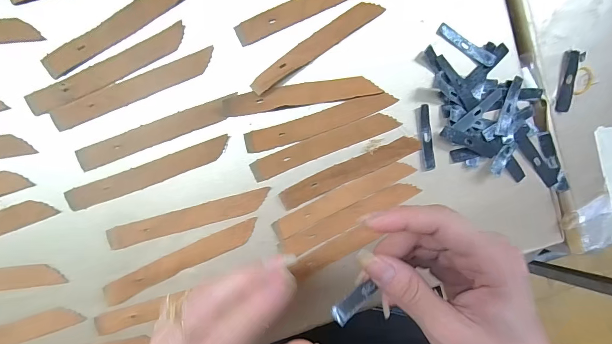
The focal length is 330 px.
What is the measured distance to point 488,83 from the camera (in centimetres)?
27.9

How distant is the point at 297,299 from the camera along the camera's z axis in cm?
27.6

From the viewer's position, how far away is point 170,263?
0.263 metres

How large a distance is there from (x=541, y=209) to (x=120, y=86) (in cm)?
36.2

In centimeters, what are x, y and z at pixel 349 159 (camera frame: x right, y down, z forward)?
(3.5, -1.0, 27.2)

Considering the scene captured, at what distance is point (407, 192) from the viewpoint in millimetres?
278

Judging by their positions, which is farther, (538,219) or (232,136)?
(538,219)

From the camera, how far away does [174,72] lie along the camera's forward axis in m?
0.255

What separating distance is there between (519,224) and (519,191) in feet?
0.096

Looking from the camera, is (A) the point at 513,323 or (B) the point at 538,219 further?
(B) the point at 538,219

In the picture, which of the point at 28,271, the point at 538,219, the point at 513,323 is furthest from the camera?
the point at 538,219

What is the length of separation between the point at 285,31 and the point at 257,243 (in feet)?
0.553

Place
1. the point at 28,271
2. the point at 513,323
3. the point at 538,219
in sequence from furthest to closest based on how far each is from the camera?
the point at 538,219 > the point at 28,271 > the point at 513,323

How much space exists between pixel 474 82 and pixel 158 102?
0.254 m

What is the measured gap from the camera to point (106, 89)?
24.7 centimetres

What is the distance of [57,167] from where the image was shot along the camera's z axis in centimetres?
24.8

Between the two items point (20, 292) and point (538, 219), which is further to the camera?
point (538, 219)

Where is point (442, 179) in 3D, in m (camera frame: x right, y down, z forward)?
(0.116, 0.006, 0.283)

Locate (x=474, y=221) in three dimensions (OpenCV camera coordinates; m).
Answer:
(0.147, 0.043, 0.290)

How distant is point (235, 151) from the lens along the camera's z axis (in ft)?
0.864

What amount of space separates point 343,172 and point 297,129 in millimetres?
51

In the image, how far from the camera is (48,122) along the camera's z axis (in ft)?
0.806

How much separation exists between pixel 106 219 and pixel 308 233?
0.513 ft
